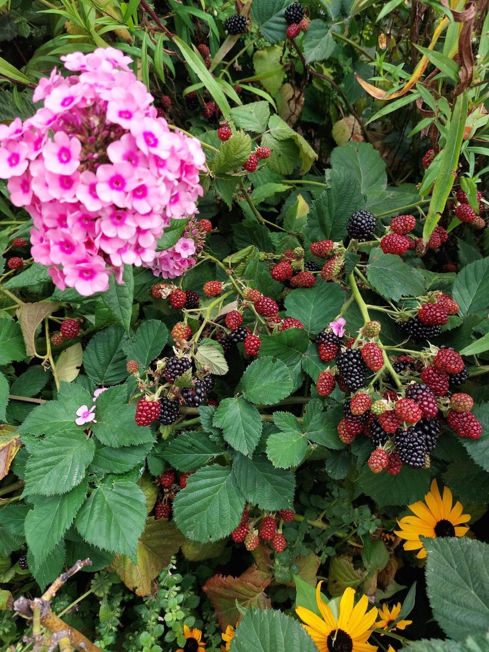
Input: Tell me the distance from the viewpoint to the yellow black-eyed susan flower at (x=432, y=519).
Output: 35.8 cm or so.
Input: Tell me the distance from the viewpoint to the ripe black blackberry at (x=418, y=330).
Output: 30.9 cm or so.
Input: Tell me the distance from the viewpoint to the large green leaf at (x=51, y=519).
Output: 30.2 cm or so.
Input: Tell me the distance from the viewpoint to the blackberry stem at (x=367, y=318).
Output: 30.5 cm or so.
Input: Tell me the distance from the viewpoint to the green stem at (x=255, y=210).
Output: 39.1 cm or so.
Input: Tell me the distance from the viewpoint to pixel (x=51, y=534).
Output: 29.8 cm or so.
